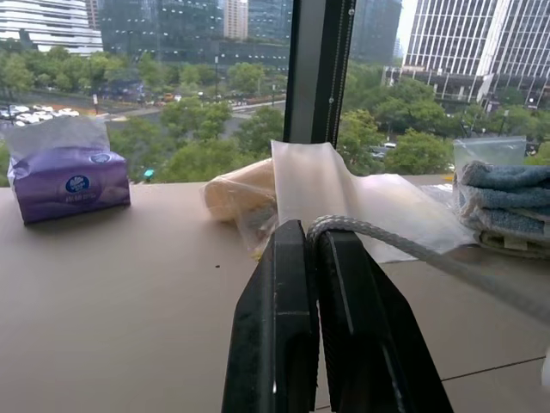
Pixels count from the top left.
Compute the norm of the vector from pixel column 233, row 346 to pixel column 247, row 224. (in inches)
11 in
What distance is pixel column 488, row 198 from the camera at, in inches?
13 in
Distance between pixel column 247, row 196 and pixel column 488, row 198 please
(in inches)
10 in
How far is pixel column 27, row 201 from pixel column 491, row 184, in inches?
19 in
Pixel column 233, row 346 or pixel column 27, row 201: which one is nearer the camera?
Pixel column 233, row 346
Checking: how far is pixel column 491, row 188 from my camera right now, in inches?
13 in
